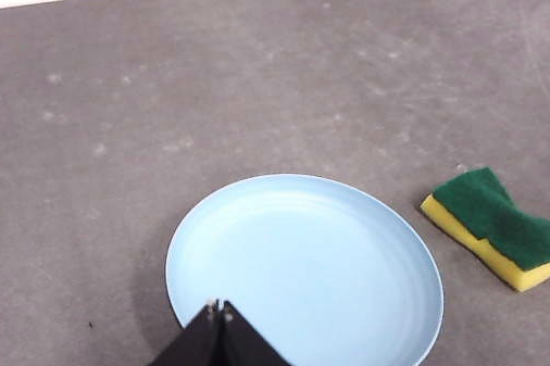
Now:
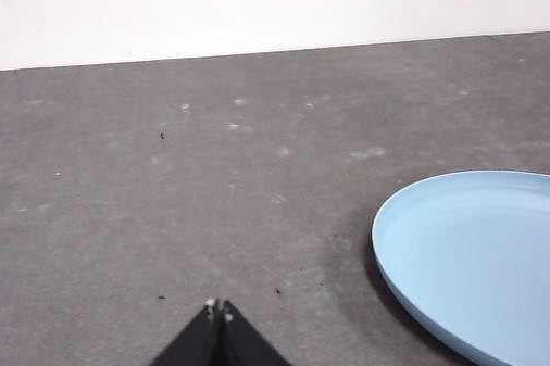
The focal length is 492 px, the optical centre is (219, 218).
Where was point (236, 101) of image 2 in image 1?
[50, 78]
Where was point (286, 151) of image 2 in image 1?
[102, 148]
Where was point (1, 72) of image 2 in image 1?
out of view
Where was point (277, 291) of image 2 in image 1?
[90, 325]
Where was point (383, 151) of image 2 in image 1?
[191, 141]
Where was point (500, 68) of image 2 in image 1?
[306, 19]
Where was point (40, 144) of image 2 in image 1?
out of view
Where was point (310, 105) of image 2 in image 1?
[127, 80]
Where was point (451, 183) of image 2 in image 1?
[239, 189]
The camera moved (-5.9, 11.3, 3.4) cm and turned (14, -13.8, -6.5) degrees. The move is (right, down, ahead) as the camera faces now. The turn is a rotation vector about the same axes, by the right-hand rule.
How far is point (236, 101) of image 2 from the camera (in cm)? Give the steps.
Same point in image 1: (50, 78)
Lens distortion: small
Corrected for the turn = (50, 78) rotated by (-14, 13.8, 6.5) degrees = (188, 196)
Shift in y = 196 - 101 = 95 px
Pixels from centre = 196 - 218 = -22 px
Depth = (focal length · move down - pixels from centre · move ahead) / shift = (492 · 11.3 - (-22) · 3.4) / 95 = (5559.6 - (-74.8)) / 95 = 5634.4 / 95 = 59.3 cm
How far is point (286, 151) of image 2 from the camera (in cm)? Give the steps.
Same point in image 1: (102, 148)
Lens distortion: small
Corrected for the turn = (102, 148) rotated by (-14, 13.8, 6.5) degrees = (225, 264)
Shift in y = 264 - 151 = 113 px
Pixels from centre = 264 - 218 = 46 px
Depth = (focal length · move down - pixels from centre · move ahead) / shift = (492 · 11.3 - 46 · 3.4) / 113 = (5559.6 - 156.4) / 113 = 5403.2 / 113 = 47.8 cm
